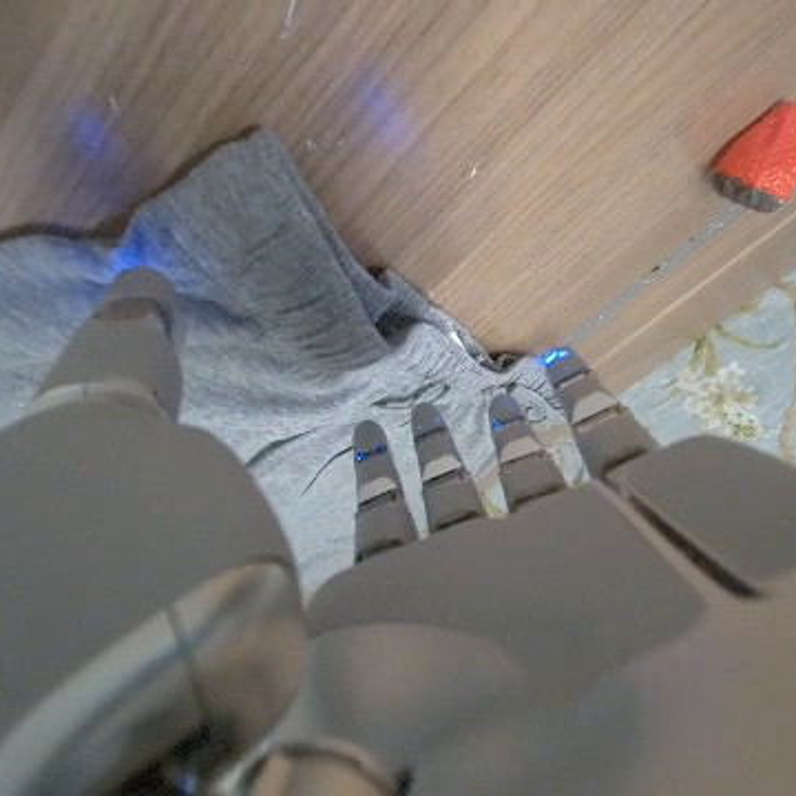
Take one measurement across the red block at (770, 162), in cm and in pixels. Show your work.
Real span ≈ 4.0 cm
Edge pixels: (743, 130), (793, 190)
Span in pixels = √((793 - 743)² + (190 - 130)²) = 78 px
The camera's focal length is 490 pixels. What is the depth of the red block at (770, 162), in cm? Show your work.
Depth = focal length · real span / span in pixels = 490 · 4.0 / 78 = 25.1 cm
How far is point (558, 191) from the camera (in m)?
0.240
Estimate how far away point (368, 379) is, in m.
0.257
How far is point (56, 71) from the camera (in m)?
0.116
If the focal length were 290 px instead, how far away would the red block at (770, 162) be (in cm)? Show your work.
Depth = focal length · real span / span in pixels = 290 · 4.0 / 78 = 14.9 cm
